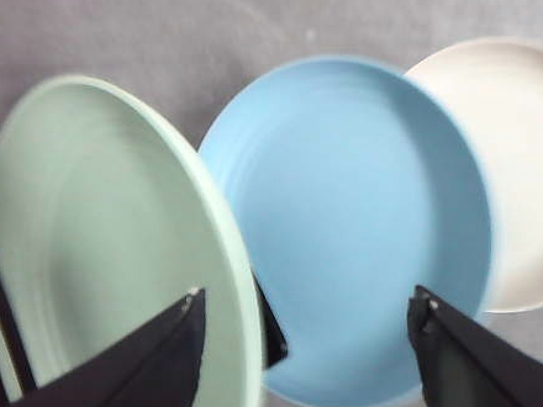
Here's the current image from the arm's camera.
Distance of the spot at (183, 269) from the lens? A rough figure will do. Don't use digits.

two hundred thirty-three millimetres

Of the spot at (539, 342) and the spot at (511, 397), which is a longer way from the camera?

the spot at (539, 342)

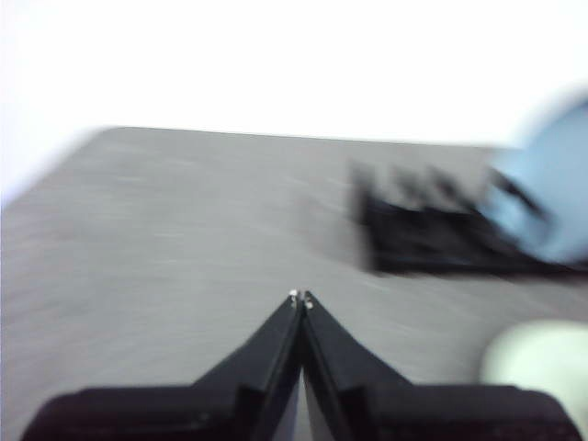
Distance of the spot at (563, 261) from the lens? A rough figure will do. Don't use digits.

four hundred thirty-six millimetres

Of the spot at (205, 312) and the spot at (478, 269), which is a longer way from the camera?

the spot at (478, 269)

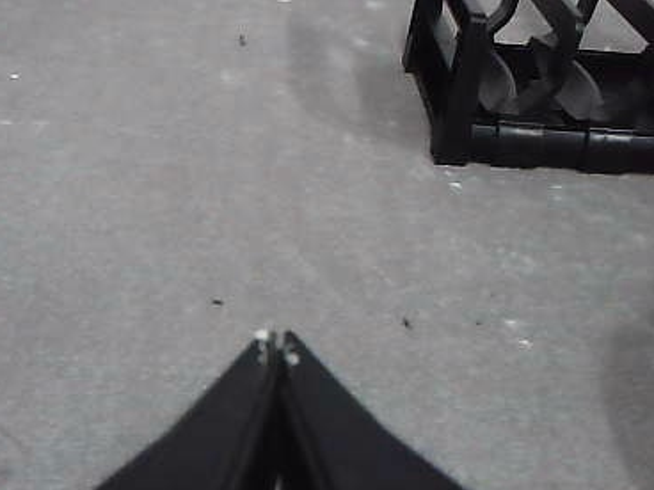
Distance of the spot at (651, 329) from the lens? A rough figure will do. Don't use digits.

three hundred thirty millimetres

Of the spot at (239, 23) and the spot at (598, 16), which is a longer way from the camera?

the spot at (598, 16)

